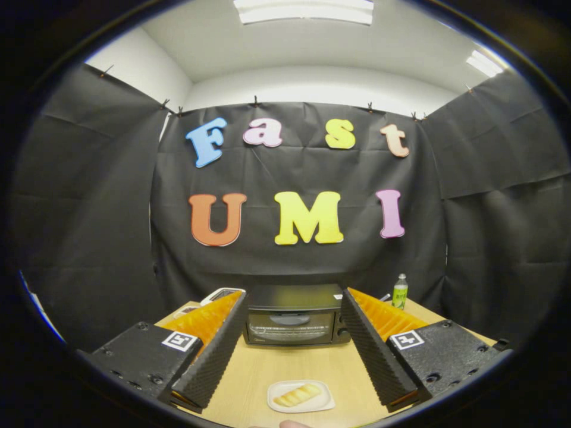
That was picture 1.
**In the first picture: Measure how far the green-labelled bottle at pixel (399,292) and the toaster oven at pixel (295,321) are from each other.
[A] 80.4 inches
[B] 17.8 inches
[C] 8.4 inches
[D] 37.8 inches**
[B] 17.8 inches

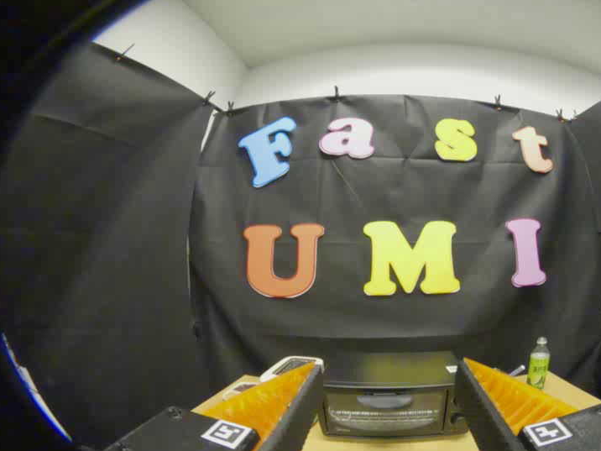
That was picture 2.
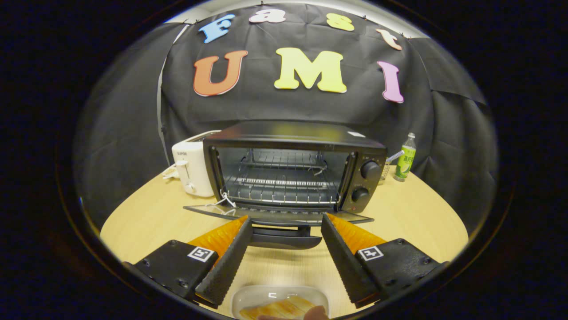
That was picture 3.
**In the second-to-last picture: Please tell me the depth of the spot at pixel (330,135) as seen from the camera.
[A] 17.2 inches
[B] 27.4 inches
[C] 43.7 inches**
[C] 43.7 inches

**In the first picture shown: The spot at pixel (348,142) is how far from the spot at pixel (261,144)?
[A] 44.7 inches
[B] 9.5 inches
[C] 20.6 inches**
[C] 20.6 inches

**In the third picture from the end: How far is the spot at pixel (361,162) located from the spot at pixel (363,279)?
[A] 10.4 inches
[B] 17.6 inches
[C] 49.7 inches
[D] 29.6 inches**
[D] 29.6 inches

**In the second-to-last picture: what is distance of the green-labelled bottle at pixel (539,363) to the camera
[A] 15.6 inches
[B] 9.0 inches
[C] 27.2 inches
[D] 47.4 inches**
[A] 15.6 inches

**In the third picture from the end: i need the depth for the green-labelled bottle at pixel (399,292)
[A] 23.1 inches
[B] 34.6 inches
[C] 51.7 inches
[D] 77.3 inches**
[A] 23.1 inches

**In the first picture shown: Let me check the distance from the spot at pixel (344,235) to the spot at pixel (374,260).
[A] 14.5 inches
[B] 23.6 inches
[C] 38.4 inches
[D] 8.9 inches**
[D] 8.9 inches

